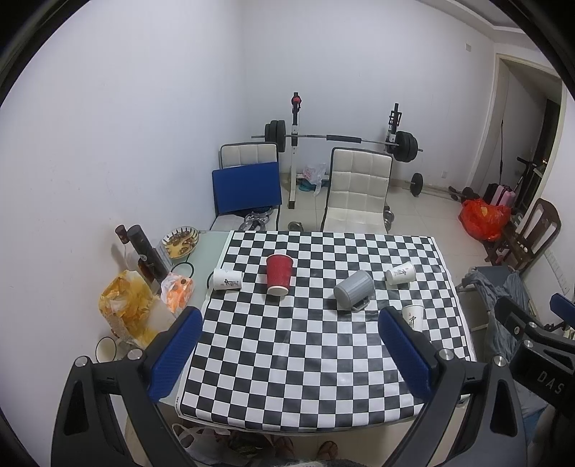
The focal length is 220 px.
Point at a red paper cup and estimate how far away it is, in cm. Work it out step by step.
Location: (278, 274)
Endpoints: (279, 254), (279, 296)
Span in pixels = 296 - 254 = 42 px
True span: about 13.3 cm
Depth = focal length * true span / span in pixels = 220 * 13.3 / 42 = 69.7 cm
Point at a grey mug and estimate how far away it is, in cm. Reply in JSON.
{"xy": [353, 290], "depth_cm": 60.7}
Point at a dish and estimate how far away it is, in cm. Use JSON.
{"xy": [179, 241], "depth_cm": 84.6}
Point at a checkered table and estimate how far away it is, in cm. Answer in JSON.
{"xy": [309, 352], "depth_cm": 55.4}
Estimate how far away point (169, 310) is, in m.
0.545
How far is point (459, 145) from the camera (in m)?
2.048
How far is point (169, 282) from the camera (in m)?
0.631
